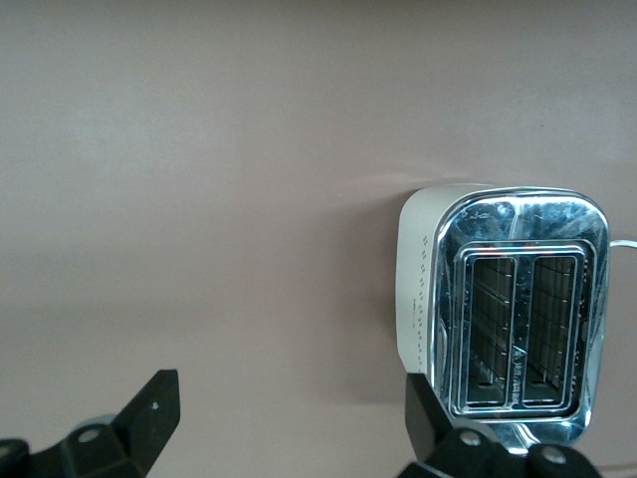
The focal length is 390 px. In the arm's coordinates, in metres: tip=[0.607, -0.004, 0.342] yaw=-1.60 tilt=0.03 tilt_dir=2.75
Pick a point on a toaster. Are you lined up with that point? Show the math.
Toaster: pixel (503, 266)
Going straight down, the gripper lands at: (312, 249)
Offset right in the image ≈ 0.176 m
Offset up in the image ≈ 0.009 m, ignoring height (the point only appears below the landing spot because of the viewpoint)
Image right, in the arm's axes = (cos(yaw), sin(yaw)) = (cos(-1.60), sin(-1.60)) = (-0.029, -1.000)
Image up, in the arm's axes = (-sin(yaw), cos(yaw)) = (1.000, -0.029)
Move = offset right × image right + offset up × image up = 0.176 × (-0.029, -1.000) + 0.009 × (1.000, -0.029) = (0.004, -0.176) m
Target = tip + move = (0.607, -0.004) + (0.004, -0.176) = (0.611, -0.180) m
Distance to move = √(0.004² + (-0.176)²) = 0.176 m
Lined up (within 0.02 m)? 0.176 ≥ 0.02, so no
